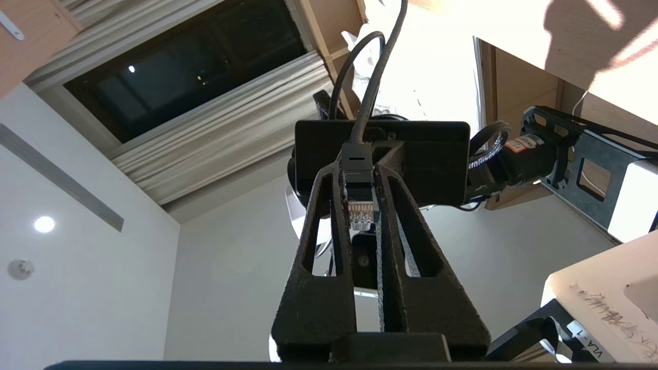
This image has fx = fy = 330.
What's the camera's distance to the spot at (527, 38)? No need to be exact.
around 0.5m
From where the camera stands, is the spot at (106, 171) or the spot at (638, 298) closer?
the spot at (638, 298)
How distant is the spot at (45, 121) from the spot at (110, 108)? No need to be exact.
around 0.5m
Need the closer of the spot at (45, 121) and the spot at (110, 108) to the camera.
the spot at (45, 121)
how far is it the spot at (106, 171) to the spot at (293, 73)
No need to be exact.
around 1.5m
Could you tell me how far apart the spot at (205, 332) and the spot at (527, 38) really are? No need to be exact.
around 2.3m
